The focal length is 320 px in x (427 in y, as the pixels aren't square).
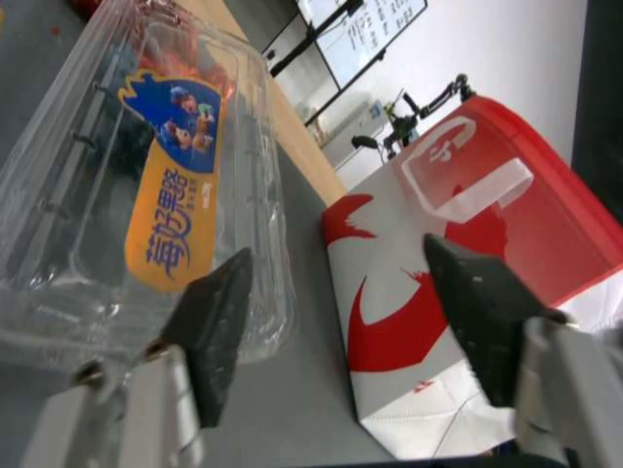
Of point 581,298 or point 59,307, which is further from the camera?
point 581,298

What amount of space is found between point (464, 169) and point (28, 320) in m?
0.417

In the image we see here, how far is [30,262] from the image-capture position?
13.6cm

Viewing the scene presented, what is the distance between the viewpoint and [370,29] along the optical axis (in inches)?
98.86

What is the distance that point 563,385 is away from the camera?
2.70 inches

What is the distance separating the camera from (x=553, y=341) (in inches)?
2.88

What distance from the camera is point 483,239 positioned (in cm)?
34.6

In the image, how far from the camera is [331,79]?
2.837 metres

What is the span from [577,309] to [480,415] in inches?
5.76

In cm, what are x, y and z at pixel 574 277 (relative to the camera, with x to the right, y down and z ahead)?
(24.4, 2.8, 29.0)

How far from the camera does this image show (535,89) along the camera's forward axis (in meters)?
3.159

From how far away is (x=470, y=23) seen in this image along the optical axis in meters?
2.719

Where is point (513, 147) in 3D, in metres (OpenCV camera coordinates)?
(0.235, -0.078, 0.364)

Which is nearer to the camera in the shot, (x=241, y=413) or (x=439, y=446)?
(x=241, y=413)

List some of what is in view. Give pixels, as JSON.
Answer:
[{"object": "orange-and-blue cartoon sticker", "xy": [171, 194]}]

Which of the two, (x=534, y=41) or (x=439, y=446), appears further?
(x=534, y=41)

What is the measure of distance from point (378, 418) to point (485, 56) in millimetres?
3302

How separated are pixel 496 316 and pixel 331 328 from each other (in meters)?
0.324
